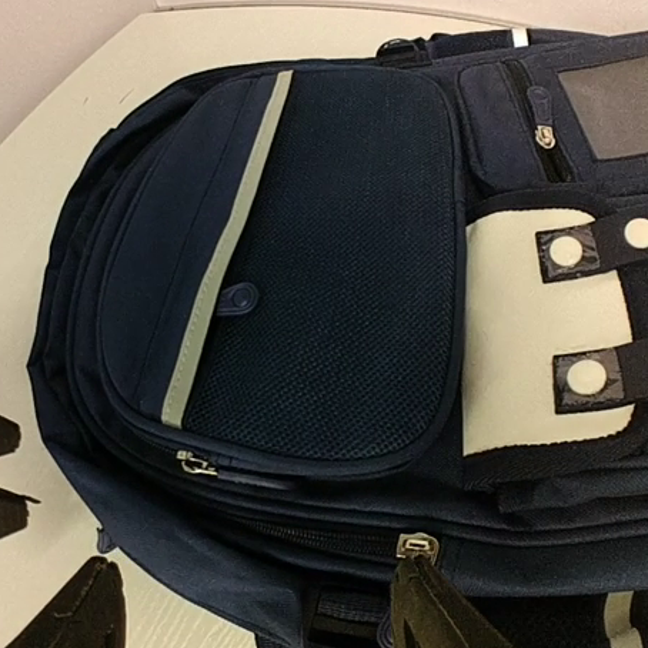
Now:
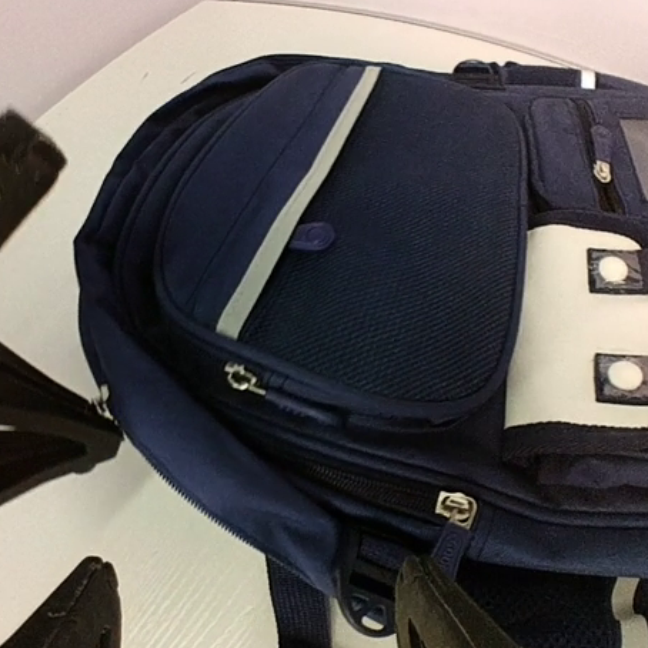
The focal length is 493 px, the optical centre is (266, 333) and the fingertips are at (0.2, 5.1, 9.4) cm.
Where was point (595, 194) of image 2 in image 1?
[540, 165]
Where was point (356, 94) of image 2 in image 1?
[269, 111]
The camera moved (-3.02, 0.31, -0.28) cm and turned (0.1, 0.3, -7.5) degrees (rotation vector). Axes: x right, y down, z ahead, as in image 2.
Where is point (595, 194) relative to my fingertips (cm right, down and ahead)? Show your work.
In image 1: (540, 165)
Lens distortion: too large to triangulate
Estimated depth ≈ 20.9 cm
Right of the camera ≈ 17.1 cm
Down from the camera ≈ -7.2 cm
Offset = (right, down, depth) - fingertips = (17.1, -7.2, 20.9) - (0.2, 5.1, 9.4) = (16.9, -12.3, 11.5) cm
Would the fingertips close on that exact spot? no
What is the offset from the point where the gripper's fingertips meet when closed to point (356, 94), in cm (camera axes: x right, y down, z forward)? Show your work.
In image 1: (269, 111)
Lens distortion: too large to triangulate
Estimated depth ≈ 25.6 cm
Right of the camera ≈ 5.1 cm
Down from the camera ≈ -13.7 cm
Offset = (right, down, depth) - fingertips = (5.1, -13.7, 25.6) - (0.2, 5.1, 9.4) = (4.9, -18.8, 16.2) cm
Would the fingertips close on that exact spot? no
